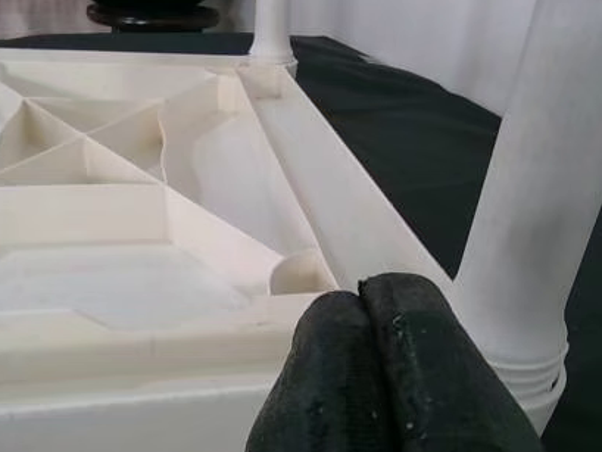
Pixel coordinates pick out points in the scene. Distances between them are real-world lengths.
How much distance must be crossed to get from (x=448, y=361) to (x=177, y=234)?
210 millimetres

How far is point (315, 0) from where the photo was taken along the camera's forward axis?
2.998ft

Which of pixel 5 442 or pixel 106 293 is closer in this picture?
pixel 5 442

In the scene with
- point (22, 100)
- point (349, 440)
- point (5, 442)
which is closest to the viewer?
point (349, 440)

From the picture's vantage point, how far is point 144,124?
343 mm

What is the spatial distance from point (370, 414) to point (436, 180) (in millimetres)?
365

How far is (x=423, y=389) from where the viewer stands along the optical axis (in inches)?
2.53

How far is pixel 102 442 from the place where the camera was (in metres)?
0.165

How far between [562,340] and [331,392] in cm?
14.9

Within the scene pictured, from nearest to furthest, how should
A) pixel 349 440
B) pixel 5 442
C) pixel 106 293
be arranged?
1. pixel 349 440
2. pixel 5 442
3. pixel 106 293

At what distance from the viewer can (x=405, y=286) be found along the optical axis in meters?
0.085

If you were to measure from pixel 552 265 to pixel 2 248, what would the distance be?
0.702 ft

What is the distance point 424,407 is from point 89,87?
384 millimetres

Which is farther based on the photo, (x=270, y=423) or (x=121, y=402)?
(x=121, y=402)

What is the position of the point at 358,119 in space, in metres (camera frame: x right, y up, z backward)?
(0.051, 0.090, -0.532)

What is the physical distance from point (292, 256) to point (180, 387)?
0.219ft

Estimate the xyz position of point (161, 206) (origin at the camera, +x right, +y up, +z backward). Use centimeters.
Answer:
(-5.8, 0.7, -25.7)

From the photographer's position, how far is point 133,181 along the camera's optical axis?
0.857ft

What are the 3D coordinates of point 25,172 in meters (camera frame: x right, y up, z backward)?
(-0.128, 0.024, -0.288)

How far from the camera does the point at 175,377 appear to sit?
7.18 inches

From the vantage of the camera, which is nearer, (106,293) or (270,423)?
(270,423)

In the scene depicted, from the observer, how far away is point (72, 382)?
0.178 m

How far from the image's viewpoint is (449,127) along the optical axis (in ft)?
1.836
